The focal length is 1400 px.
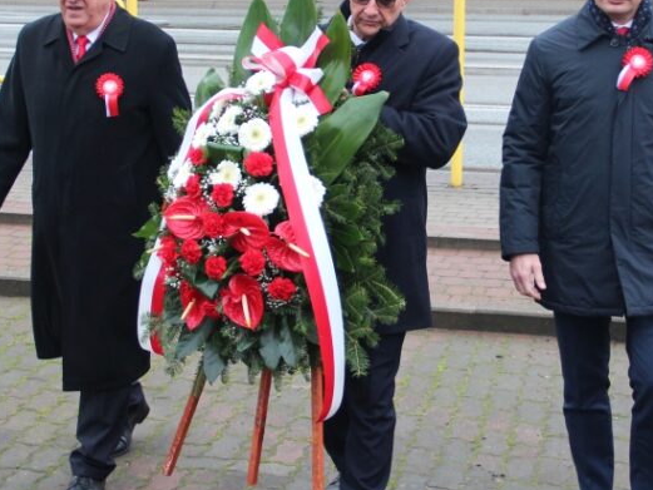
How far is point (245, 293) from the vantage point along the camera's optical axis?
4.15 meters

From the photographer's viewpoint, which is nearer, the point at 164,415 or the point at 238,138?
the point at 238,138

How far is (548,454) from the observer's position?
5.36m

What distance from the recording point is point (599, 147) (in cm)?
428

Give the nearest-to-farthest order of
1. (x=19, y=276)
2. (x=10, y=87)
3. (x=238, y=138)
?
(x=238, y=138) < (x=10, y=87) < (x=19, y=276)

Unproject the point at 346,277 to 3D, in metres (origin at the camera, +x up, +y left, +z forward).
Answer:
(-0.10, -0.06, 4.27)

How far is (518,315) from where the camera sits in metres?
6.78

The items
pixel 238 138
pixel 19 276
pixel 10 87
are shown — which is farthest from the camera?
pixel 19 276

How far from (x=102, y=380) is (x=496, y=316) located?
2557 millimetres

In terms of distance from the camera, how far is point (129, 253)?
4775 millimetres

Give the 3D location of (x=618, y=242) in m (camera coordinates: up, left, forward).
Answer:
(0.01, -0.89, 4.27)

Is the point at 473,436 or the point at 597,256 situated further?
the point at 473,436

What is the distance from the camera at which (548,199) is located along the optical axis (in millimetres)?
4402

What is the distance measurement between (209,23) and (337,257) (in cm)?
1762

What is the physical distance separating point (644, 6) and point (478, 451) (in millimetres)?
1923

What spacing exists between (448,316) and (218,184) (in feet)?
9.55

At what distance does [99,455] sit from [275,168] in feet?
4.39

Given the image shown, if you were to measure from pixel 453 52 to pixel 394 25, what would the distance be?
0.68 ft

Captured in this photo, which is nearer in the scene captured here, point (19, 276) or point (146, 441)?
point (146, 441)

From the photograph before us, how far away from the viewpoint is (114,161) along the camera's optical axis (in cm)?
473

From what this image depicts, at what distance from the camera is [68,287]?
4781mm

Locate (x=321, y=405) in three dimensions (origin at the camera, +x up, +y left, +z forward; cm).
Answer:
(-49, 2, 429)

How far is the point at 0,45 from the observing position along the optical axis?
45.8 feet
